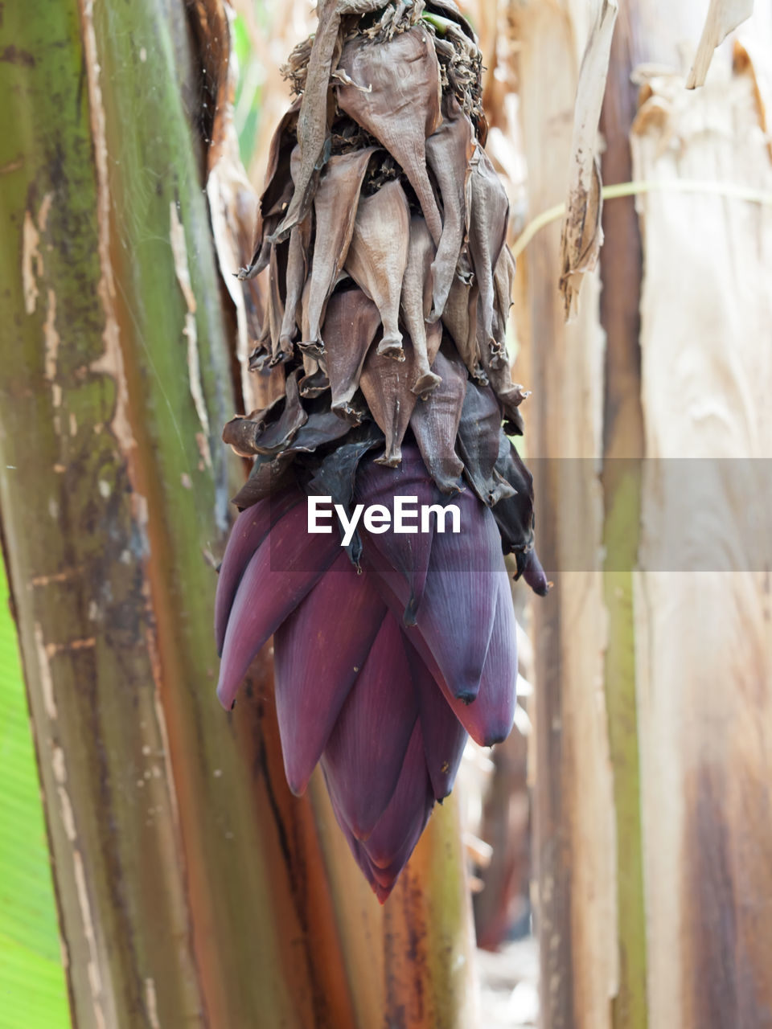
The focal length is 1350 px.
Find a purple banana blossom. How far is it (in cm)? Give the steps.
Position in the image: (374, 653)
Endpoints: (361, 464), (389, 890)
Size in pixels = √((389 − 361)² + (890 − 464)²) = 427 px
Real size ≈ 20.0 cm
Depth = focal length × real size ÷ size in pixels = 1350 × 20.0 ÷ 427 = 63.2 cm
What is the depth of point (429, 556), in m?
0.599
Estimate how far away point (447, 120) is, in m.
0.623
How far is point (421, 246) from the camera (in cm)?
61.5
